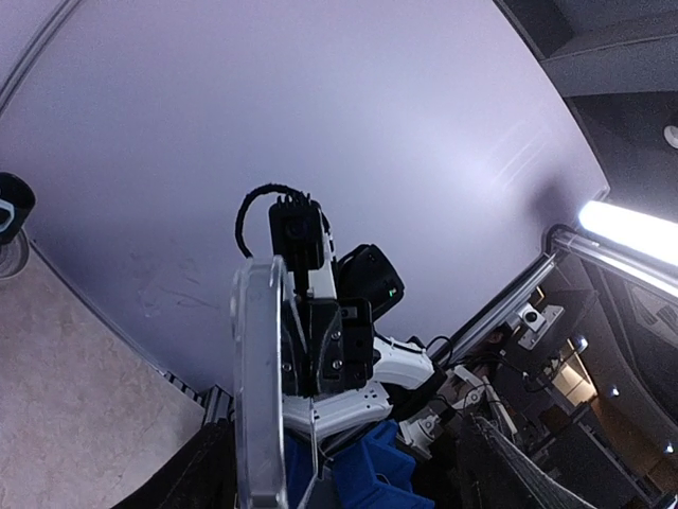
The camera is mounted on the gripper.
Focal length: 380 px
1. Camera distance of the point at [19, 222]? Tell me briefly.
Roughly 42.5 cm from the viewpoint.
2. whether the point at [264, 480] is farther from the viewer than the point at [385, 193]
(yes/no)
no
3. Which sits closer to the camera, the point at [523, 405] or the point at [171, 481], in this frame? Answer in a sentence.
That's the point at [171, 481].
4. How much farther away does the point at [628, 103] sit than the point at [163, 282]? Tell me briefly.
Estimated 138.0 cm.
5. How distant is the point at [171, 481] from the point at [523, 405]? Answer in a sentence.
My estimate is 395.2 cm.
